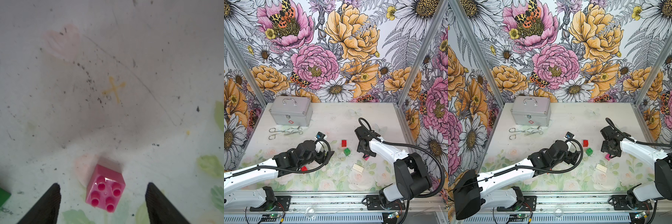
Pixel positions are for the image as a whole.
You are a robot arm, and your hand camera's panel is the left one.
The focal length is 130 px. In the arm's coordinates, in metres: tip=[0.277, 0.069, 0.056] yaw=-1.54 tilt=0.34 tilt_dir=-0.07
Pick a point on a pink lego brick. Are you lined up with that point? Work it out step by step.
Pink lego brick: pixel (105, 188)
Spot straight below the gripper: (102, 159)
Error right in the picture ≈ 0.003 m
Error up in the picture ≈ -0.020 m
Picture right, in the arm's axes = (cos(yaw), sin(yaw)) = (cos(-1.54), sin(-1.54)) = (0.031, -1.000)
Picture up, in the arm's axes = (-sin(yaw), cos(yaw)) = (1.000, 0.031)
Move = error right × picture right + error up × picture up = 0.003 × (0.031, -1.000) + (-0.020) × (1.000, 0.031) = (-0.020, -0.004) m
Goal = tip + move = (0.277, 0.069) + (-0.020, -0.004) = (0.257, 0.065) m
Length of the move = √((-0.020)² + (-0.004)²) = 0.02040 m
Lined up (within 0.02 m)? 0.02040 ≥ 0.02, so no
